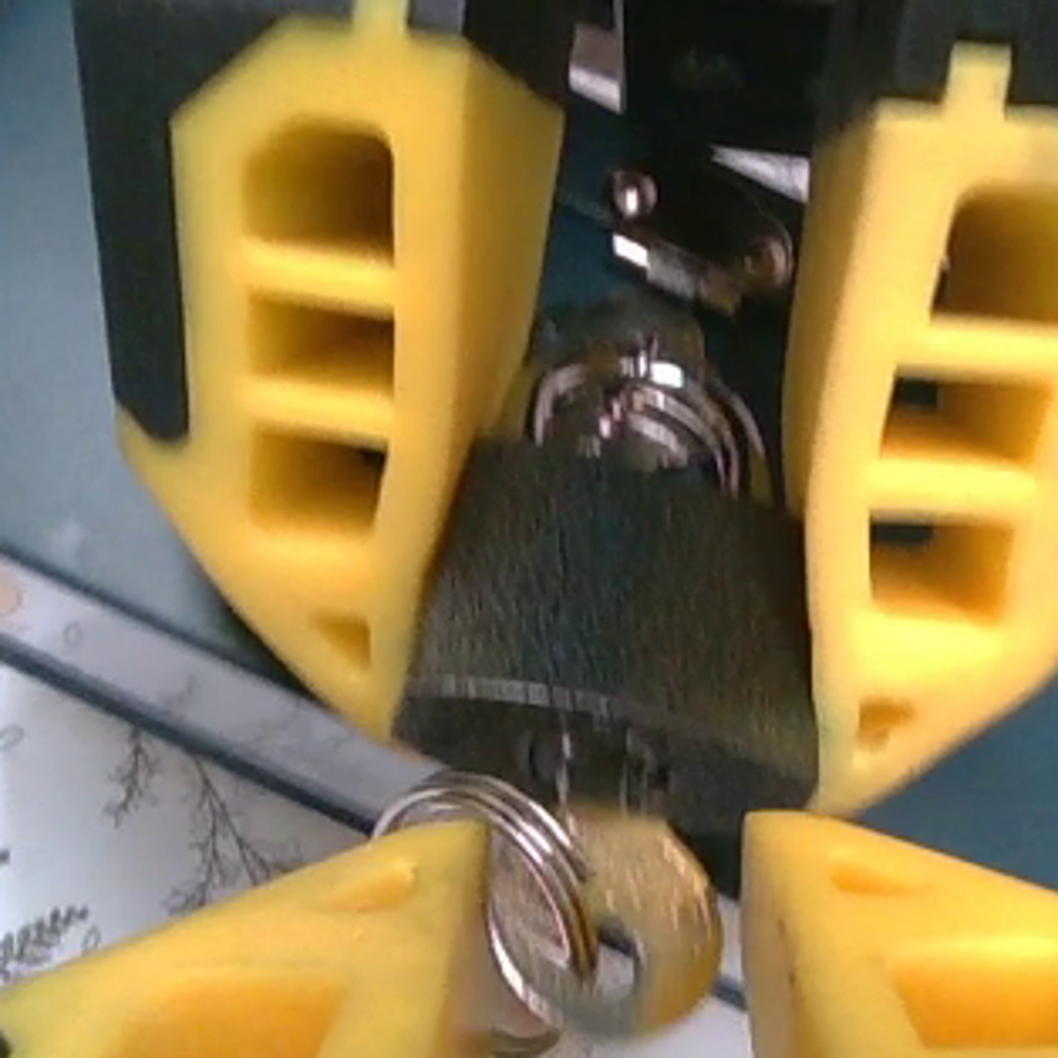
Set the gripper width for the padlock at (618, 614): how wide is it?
3.2 centimeters.

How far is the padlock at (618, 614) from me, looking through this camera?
10.2 centimeters.

